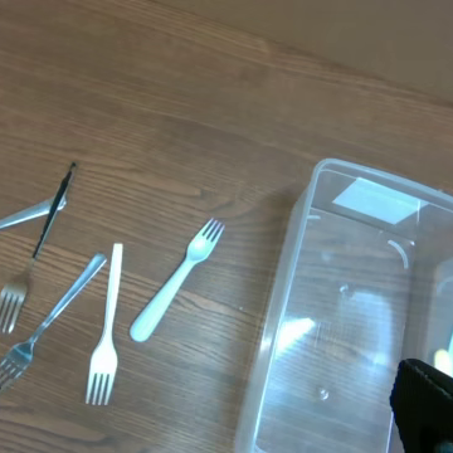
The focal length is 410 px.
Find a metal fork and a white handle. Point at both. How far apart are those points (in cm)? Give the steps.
Metal fork: at (16, 287), depth ≈ 43.4 cm
White handle: at (146, 322), depth ≈ 43.8 cm
Gap across the image ≈ 14.3 cm
Depth gap = 43.8 − 43.4 = 0.4 cm
Total distance = √(gap across the image² + depth gap²) = √(14.3² + 0.4²) = 14.3 cm
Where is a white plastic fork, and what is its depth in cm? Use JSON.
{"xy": [103, 356], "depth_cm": 42.4}
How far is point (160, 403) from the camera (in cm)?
41.8
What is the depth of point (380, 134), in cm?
55.2
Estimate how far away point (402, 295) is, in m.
0.483
